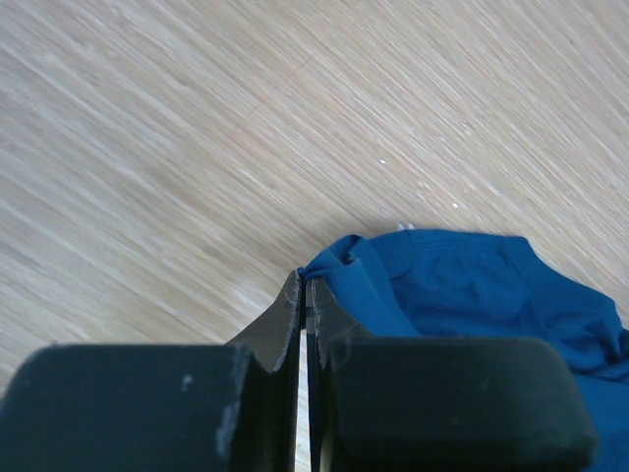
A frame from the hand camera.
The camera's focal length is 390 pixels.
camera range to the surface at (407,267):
0.32m
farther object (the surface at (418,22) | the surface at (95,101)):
the surface at (418,22)
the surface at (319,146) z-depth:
0.32m
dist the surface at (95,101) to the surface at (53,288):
0.13m
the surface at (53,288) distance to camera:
0.26m
